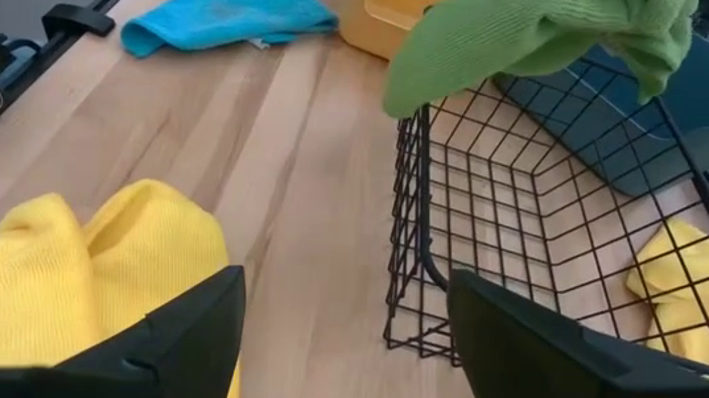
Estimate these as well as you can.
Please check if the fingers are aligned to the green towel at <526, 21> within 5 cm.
no
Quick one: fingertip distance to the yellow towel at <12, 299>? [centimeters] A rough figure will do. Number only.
19
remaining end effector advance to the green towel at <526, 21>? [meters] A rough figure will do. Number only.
0.13
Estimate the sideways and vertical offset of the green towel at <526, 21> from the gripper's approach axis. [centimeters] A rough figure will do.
right by 9, then up by 7
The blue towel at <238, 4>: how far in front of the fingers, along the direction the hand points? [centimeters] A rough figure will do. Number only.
41
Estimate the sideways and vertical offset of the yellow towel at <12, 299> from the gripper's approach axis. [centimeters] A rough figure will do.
left by 16, then down by 6
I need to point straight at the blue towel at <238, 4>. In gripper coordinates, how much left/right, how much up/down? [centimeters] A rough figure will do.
left by 9, then up by 10
